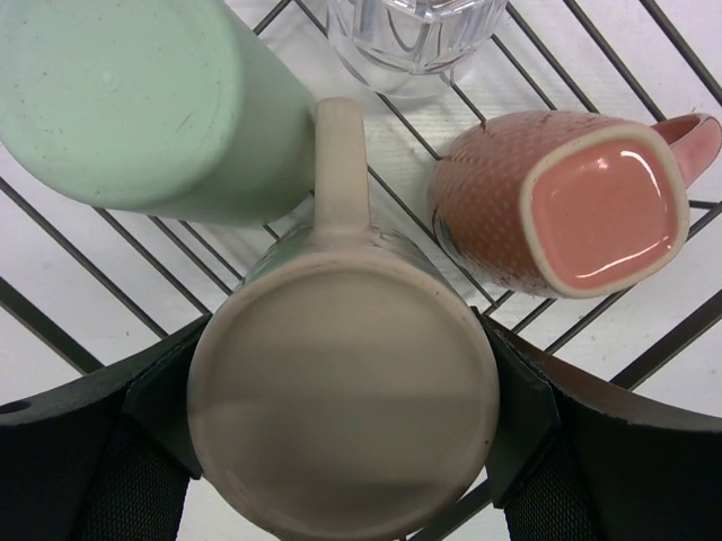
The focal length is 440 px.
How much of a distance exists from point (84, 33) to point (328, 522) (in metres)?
0.122

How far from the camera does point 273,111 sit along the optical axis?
0.408 ft

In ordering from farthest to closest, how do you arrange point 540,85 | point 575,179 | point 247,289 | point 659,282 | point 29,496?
point 659,282
point 540,85
point 575,179
point 247,289
point 29,496

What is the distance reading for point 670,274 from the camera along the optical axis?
26.4cm

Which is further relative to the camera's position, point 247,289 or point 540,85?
point 540,85

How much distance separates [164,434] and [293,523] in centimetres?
3.7

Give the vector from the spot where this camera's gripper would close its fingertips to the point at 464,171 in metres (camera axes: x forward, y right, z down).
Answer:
(0.025, 0.046, -0.065)

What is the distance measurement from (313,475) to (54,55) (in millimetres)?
109

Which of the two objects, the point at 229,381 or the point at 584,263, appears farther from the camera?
the point at 584,263

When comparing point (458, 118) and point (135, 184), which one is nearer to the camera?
point (135, 184)

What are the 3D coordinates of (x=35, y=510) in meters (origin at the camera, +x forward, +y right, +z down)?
(0.065, -0.050, 0.035)

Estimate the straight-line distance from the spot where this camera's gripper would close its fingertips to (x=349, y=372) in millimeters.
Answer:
48

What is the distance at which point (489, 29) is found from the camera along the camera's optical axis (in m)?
0.167

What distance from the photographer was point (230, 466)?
10.1 centimetres

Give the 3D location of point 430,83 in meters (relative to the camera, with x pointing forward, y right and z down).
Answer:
(0.226, 0.032, -0.098)

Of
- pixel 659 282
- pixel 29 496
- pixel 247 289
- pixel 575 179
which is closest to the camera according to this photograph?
pixel 29 496

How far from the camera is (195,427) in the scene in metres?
0.100

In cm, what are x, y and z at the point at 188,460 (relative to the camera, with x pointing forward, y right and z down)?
(11.4, -4.7, 4.9)

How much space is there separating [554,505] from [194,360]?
79mm

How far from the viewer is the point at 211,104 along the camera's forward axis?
0.097 m

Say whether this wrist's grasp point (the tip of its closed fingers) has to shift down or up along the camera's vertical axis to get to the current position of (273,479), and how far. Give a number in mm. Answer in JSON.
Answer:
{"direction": "down", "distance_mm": 23}

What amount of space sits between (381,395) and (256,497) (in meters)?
0.038

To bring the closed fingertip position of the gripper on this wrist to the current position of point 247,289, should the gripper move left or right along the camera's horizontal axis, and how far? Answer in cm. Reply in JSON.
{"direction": "left", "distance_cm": 1.8}

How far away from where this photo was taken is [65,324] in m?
0.261

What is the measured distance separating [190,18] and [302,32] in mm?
159

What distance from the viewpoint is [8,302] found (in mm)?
258

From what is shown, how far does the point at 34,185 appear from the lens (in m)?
0.247
